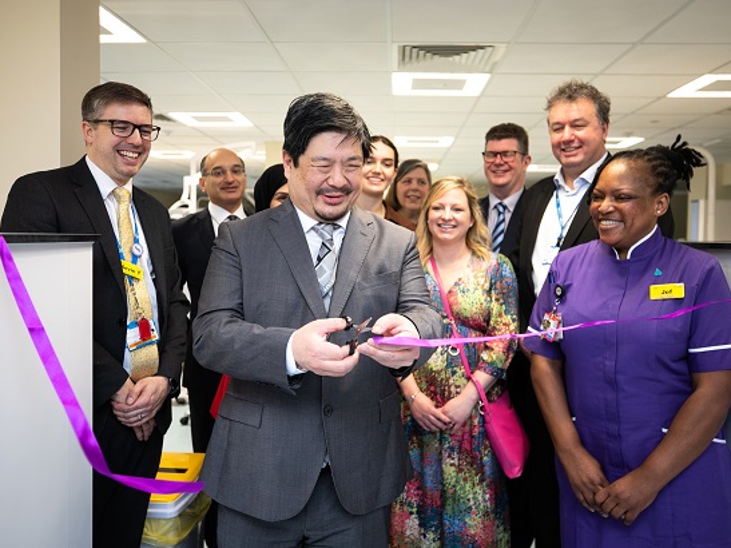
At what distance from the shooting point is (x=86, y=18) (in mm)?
3501

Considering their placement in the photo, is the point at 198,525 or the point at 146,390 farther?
the point at 198,525

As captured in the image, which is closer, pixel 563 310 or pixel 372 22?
pixel 563 310

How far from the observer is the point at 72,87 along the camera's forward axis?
3.36 metres

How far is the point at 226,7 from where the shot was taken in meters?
4.44

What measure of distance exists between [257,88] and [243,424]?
579 centimetres

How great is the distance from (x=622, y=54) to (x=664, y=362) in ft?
14.7

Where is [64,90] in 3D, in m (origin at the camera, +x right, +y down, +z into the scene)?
(-1.55, -0.95, 3.30)

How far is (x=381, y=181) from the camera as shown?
317cm

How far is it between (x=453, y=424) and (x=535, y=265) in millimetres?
741

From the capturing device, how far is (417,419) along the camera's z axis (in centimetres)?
229

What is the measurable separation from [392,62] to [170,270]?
413cm

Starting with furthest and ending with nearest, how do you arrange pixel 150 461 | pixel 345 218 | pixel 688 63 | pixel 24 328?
pixel 688 63 → pixel 150 461 → pixel 345 218 → pixel 24 328

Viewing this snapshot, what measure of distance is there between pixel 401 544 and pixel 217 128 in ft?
25.6

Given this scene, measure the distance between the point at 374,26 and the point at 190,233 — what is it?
2511 mm

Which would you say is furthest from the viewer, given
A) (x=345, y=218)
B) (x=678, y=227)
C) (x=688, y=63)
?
(x=678, y=227)

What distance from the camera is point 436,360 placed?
2369 mm

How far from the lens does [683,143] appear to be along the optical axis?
6.97 feet

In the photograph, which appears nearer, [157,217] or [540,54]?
[157,217]

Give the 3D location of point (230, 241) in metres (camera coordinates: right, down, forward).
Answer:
(-0.34, -0.08, 1.62)

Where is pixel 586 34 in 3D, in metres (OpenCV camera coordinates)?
(1.70, -1.85, 4.88)

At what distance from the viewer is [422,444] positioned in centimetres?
237

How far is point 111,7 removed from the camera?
4.45m
